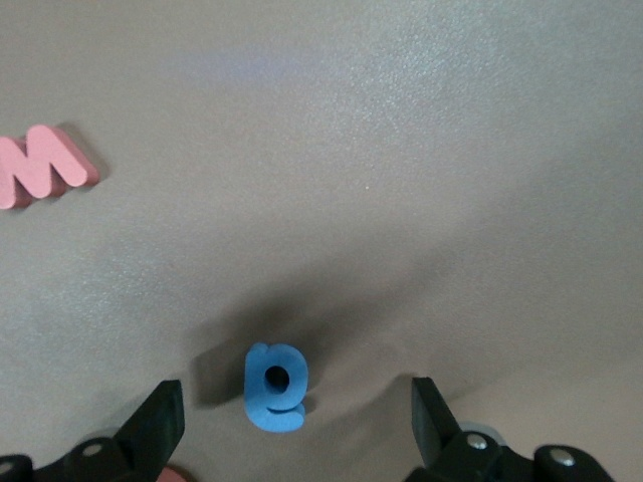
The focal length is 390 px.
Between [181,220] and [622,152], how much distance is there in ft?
0.539

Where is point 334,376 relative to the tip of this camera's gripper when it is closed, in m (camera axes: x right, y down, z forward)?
(0.015, -0.007, -0.011)

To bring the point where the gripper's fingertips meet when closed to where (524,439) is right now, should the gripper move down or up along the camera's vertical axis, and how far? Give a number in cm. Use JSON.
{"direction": "down", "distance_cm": 2.0}

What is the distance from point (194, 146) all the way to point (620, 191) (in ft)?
0.518

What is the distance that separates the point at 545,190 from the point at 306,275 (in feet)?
0.308

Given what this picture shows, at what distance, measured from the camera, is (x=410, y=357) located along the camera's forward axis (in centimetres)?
15.2

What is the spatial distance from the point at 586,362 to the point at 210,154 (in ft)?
0.542

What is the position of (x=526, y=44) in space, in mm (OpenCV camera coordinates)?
(72, -70, 136)

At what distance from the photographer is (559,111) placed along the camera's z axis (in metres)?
0.139

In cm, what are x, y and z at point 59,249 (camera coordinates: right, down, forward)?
(-10.0, 0.3, 14.7)

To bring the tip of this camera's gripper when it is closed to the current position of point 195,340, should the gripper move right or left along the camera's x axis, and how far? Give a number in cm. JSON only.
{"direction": "left", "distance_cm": 3.9}

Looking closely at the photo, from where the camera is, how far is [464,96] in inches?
5.45

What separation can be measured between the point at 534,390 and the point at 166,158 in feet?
0.552

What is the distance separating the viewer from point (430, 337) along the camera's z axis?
151 millimetres

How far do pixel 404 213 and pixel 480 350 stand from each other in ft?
0.204

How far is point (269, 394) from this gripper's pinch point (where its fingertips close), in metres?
0.020

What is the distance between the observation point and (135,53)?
0.449 ft

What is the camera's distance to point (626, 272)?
0.147 meters

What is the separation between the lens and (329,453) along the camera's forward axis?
0.158m

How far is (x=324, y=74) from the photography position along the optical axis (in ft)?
0.451

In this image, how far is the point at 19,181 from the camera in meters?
0.138

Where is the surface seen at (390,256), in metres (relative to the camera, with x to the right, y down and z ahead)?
(0.025, 0.005, 0.146)
